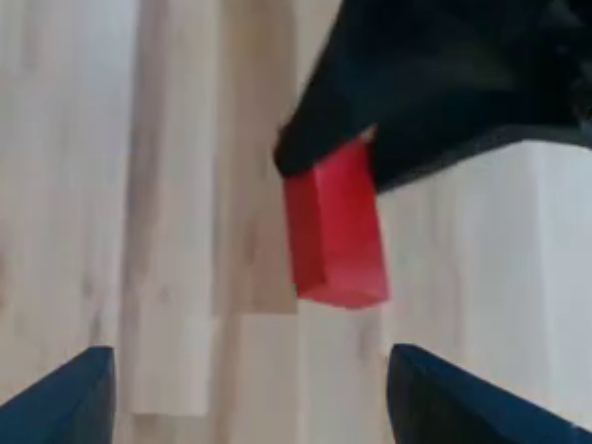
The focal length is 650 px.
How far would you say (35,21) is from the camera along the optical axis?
1.080 feet

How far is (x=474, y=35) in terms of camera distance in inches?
6.31

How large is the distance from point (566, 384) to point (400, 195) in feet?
0.426

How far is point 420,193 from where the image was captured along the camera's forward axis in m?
0.362

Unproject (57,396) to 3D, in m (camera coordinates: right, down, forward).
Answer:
(-0.031, 0.022, 0.079)

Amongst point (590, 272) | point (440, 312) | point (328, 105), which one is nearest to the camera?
point (328, 105)

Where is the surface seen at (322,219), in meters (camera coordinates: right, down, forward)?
(0.007, 0.000, 0.198)

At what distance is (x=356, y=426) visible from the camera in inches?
12.60

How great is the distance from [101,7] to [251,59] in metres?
0.085

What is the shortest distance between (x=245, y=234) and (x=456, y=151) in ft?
0.471

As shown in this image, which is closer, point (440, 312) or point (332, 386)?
point (332, 386)

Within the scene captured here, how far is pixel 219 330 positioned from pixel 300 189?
0.428 ft

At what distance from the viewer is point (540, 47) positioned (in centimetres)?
17.5

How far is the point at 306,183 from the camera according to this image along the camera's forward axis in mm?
204

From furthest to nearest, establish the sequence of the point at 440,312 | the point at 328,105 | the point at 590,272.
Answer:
1. the point at 590,272
2. the point at 440,312
3. the point at 328,105

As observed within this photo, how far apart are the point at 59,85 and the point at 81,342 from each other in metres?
0.132

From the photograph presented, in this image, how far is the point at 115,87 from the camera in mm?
332

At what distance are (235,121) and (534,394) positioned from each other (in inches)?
8.21

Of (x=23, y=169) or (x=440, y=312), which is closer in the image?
(x=23, y=169)

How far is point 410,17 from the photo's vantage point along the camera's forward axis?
0.164 m

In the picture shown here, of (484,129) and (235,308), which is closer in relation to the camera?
(484,129)

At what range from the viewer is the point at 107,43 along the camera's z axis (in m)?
0.337

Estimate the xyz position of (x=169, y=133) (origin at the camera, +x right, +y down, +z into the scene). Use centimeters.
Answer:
(-6.6, -4.6, 33.3)
